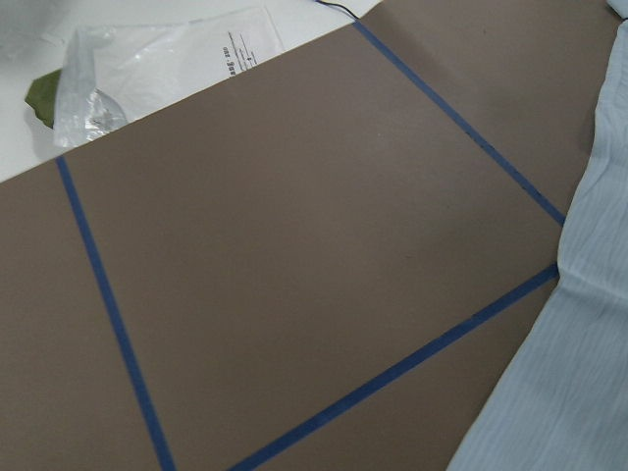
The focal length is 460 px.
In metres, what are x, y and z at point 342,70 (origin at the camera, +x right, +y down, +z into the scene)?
(0.035, -0.205, 0.557)

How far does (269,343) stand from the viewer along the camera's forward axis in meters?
0.398

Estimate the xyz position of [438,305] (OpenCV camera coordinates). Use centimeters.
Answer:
(10.9, 6.0, 40.3)

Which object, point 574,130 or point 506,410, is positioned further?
point 574,130

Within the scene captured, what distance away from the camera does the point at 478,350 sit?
1.251ft

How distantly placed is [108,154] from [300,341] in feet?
1.029

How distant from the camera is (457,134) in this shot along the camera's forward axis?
49.4 centimetres

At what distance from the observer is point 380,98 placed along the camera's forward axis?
0.529 metres

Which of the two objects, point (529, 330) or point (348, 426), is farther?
point (529, 330)

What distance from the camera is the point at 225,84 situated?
0.560 meters

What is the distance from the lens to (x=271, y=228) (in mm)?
454

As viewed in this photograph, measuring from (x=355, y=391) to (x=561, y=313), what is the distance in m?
0.188

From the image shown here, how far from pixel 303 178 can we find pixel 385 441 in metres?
0.264

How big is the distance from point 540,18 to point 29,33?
83.7 centimetres

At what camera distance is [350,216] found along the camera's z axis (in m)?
0.454

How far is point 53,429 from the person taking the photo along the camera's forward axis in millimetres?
375

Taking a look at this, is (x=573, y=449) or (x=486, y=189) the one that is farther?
(x=486, y=189)

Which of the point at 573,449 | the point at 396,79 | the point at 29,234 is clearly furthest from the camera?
the point at 396,79

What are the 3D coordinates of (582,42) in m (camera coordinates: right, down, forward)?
(0.323, -0.236, 0.548)

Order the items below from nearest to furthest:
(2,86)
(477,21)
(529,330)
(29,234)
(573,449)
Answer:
(573,449), (529,330), (29,234), (477,21), (2,86)

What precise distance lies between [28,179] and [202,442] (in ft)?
1.164

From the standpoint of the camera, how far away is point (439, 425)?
1.167ft

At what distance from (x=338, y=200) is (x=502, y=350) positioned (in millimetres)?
206
